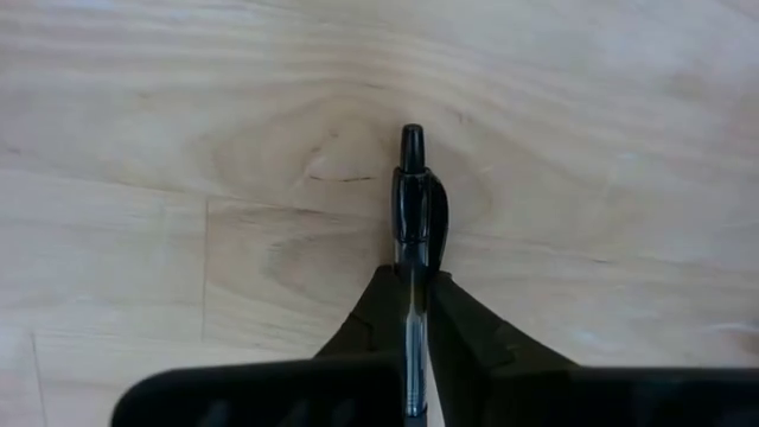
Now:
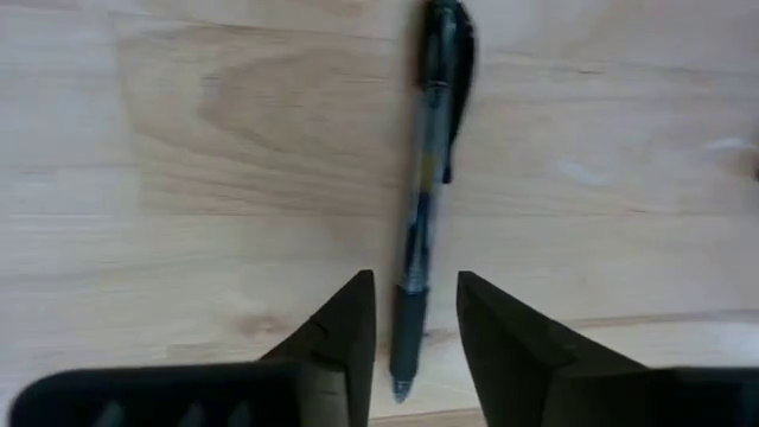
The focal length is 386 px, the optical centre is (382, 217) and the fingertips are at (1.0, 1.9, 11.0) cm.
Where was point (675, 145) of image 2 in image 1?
[680, 324]
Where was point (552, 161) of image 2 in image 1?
[565, 329]
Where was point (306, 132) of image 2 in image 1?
[348, 290]
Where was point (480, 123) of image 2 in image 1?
[501, 295]
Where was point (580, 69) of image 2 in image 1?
[595, 258]
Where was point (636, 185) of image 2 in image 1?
[642, 354]
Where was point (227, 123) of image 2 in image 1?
[284, 280]
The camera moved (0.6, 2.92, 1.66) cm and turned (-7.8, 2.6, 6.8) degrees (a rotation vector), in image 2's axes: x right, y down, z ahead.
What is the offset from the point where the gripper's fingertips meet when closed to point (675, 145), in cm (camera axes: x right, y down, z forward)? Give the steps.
Same point in image 1: (680, 324)
Lens distortion: small
Without the rotation = (680, 324) rotated by (7.8, -2.6, -6.8) degrees = (654, 234)
Parallax in y = 234 - 145 = 89 px
Pixels from centre = 234 - 217 = 17 px
Depth = (focal length * move down - pixels from centre * move ahead) / parallax = (386 * 2.92 - 17 * 1.66) / 89 = (1127.12 - 28.22) / 89 = 1098.9 / 89 = 12.3 cm
Right of the camera ~ 9.5 cm
Down from the camera ~ -2.4 cm
From the fingertips = (right, down, depth) - fingertips = (9.5, -2.4, 12.3) - (1.0, 1.9, 11.0) = (8.5, -4.3, 1.3) cm
Between the fingers? no
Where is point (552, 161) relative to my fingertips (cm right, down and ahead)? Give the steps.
Same point in image 1: (565, 329)
Lens distortion: small
Without the rotation = (565, 329) rotated by (7.8, -2.6, -6.8) degrees = (548, 252)
Parallax in y = 252 - 161 = 91 px
Pixels from centre = 252 - 217 = 35 px
Depth = (focal length * move down - pixels from centre * move ahead) / parallax = (386 * 2.92 - 35 * 1.66) / 91 = (1127.12 - 58.1) / 91 = 1069.02 / 91 = 11.7 cm
Right of the camera = (x - centre x) * depth / focal length = (552 - 382) * 11.7 / 386 = 5.2 cm
Down from the camera = (y - centre y) * depth / focal length = (161 - 217) * 11.7 / 386 = -1.7 cm
From the fingertips = (right, down, depth) - fingertips = (5.2, -1.7, 11.7) - (1.0, 1.9, 11.0) = (4.2, -3.6, 0.7) cm
Between the fingers? no
